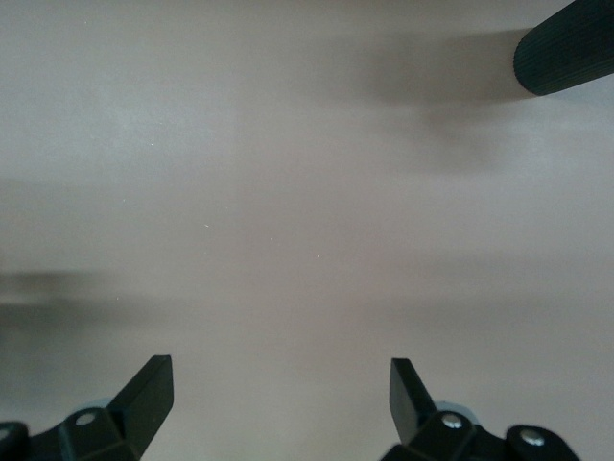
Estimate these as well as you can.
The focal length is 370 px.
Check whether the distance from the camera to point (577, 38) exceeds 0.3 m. Yep.
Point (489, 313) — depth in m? Approx. 0.590 m.
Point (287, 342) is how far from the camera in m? Approx. 0.600 m.
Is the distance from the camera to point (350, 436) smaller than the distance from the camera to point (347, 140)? Nope.
